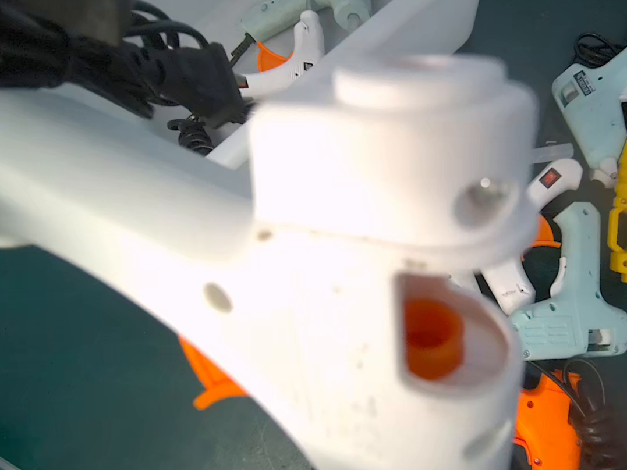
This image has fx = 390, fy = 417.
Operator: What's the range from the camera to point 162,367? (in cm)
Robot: That's 40.5 centimetres.
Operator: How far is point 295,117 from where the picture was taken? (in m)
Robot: Somewhere near 0.046 metres.
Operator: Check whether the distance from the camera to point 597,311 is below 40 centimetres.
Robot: yes
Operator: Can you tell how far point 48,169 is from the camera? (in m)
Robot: 0.072 metres.
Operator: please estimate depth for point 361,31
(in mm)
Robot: About 280 millimetres.
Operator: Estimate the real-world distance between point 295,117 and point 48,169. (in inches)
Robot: Close to 1.8 inches.
